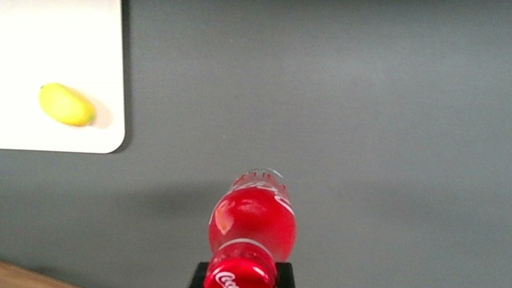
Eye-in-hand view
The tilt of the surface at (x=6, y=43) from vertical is 89 degrees.
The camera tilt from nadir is 8 degrees.
